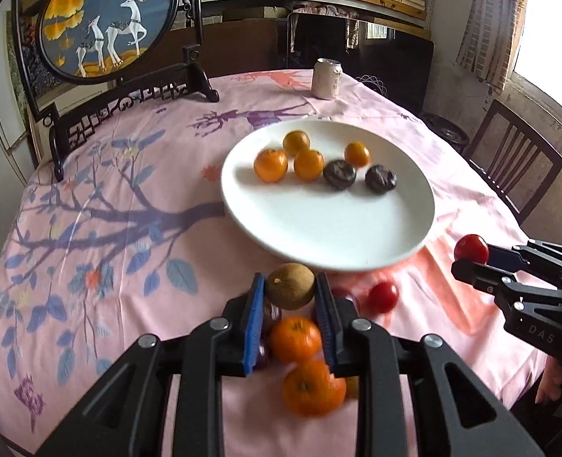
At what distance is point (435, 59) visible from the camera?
103.5 centimetres

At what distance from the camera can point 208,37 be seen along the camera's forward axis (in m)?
0.82

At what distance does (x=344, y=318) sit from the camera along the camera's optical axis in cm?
8.2

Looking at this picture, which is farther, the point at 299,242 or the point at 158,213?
the point at 158,213

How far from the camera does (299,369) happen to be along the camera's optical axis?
0.477 ft

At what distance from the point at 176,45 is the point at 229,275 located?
3.784 feet

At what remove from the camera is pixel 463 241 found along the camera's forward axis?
0.476 feet

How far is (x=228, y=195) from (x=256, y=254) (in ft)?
0.21

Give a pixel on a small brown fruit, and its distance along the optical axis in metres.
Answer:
(290, 285), 0.111 metres

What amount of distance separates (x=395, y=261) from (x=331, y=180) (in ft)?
0.41

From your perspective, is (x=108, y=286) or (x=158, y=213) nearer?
(x=108, y=286)

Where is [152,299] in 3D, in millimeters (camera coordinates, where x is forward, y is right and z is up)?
(195, -120, -67)

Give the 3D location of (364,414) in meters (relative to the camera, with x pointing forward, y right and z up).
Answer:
(0.042, 0.019, -0.045)

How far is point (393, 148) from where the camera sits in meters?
0.31

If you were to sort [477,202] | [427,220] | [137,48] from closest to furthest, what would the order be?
[427,220]
[477,202]
[137,48]

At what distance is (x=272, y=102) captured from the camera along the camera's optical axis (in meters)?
0.45

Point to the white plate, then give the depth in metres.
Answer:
[328,240], 0.238 metres

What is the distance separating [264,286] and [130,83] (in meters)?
0.50

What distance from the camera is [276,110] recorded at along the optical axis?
0.42 meters
